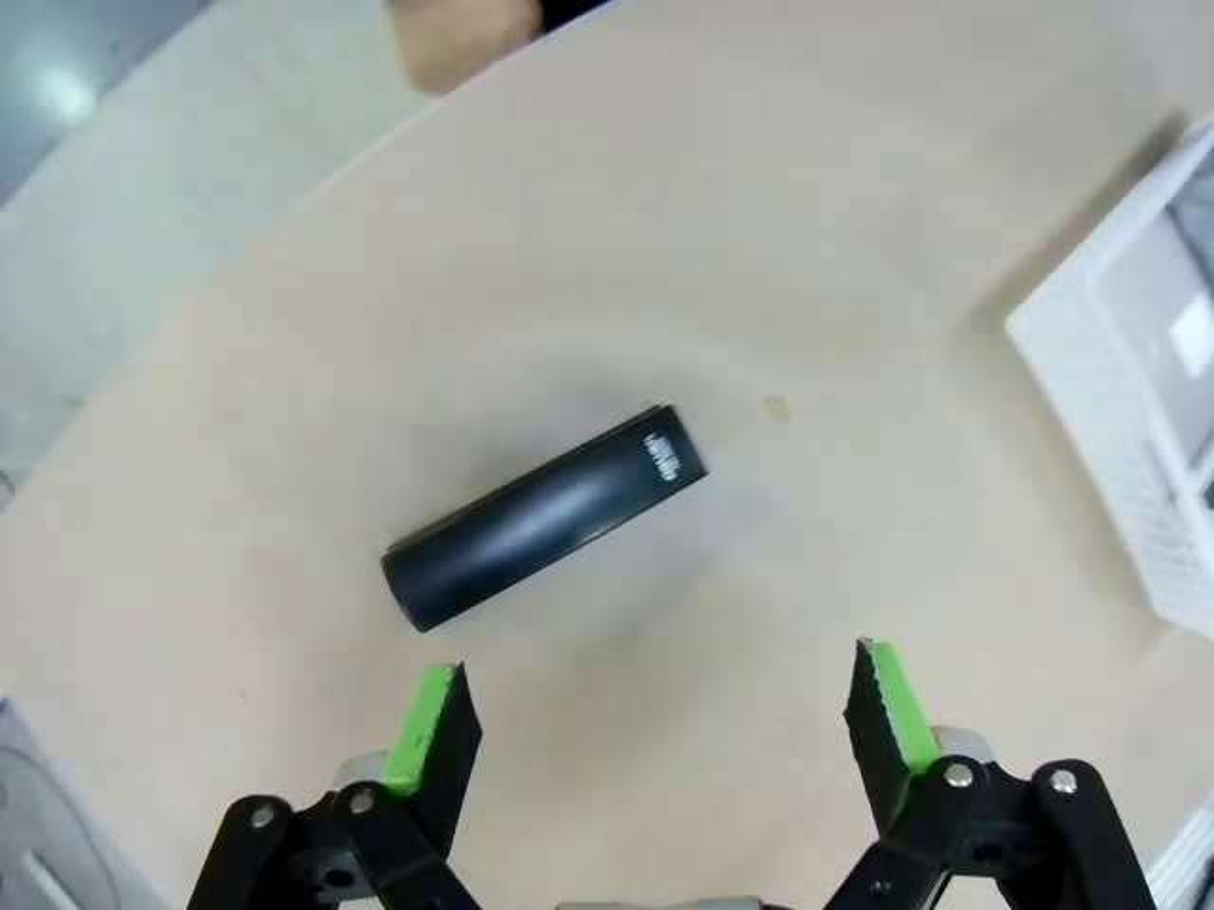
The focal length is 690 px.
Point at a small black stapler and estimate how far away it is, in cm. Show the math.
Position in the image: (541, 522)
Edge pixels: (393, 596), (689, 438)
Size in the image = sqrt((689 - 393)**2 + (596 - 438)**2) = 336 px
Real size ~ 10.9 cm
Depth = focal length * real size / size in the image = 690 * 10.9 / 336 = 22.4 cm
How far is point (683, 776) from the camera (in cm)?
26.3
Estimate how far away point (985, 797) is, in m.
0.088
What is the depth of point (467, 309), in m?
0.259
